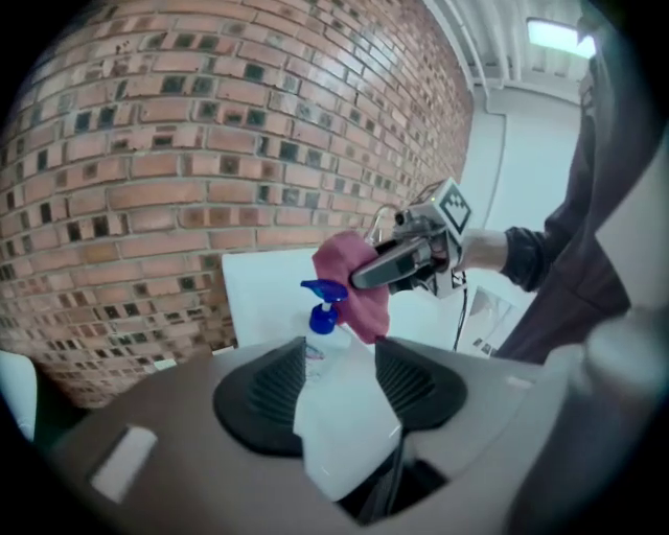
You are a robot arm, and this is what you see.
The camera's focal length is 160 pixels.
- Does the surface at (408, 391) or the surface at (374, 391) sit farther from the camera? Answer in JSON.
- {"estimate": "surface at (374, 391)"}
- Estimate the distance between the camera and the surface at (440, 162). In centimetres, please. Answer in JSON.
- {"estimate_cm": 88.3}
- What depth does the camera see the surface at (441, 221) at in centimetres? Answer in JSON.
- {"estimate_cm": 16.3}
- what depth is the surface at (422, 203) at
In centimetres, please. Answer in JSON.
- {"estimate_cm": 18.1}
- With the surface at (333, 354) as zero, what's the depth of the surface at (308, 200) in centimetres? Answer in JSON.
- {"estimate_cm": 29.7}
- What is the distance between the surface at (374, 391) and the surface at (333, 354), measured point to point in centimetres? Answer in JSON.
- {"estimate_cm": 12.0}
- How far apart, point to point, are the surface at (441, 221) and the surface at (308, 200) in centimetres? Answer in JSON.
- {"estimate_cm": 39.9}
